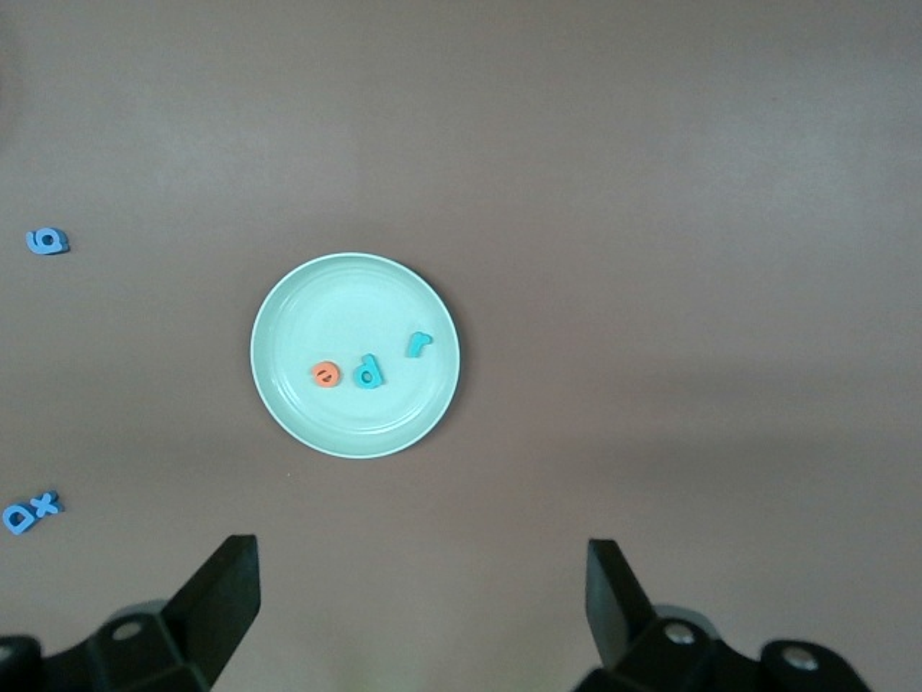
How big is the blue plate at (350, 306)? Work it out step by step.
Actual span ~ 19.8 cm
Opposite edges: (251, 356), (458, 356)
Span in the image = 458 - 251 = 207 px
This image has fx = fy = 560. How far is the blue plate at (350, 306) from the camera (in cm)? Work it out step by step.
Distance = focal length * actual span / span in the image = 560 * 19.8 / 207 = 53.6 cm
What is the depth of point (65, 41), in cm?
50.6
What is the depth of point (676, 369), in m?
0.545
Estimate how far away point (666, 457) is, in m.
0.562
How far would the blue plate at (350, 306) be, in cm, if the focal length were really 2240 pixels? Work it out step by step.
Distance = focal length * actual span / span in the image = 2240 * 19.8 / 207 = 214.3 cm
